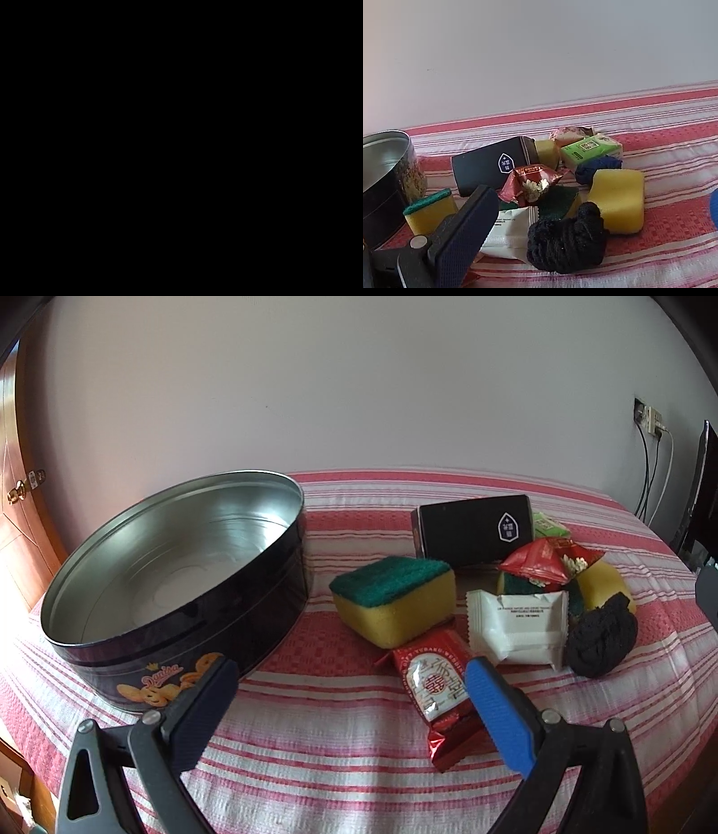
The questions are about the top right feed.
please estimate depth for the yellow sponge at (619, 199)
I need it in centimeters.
about 21.4 cm

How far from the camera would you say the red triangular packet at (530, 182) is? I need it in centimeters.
about 22.5 cm

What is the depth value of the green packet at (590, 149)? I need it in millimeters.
about 313 mm

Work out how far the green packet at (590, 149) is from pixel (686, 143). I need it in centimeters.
about 13.9 cm

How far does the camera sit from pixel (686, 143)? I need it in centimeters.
about 31.6 cm

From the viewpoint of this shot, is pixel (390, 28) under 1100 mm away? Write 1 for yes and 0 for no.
1

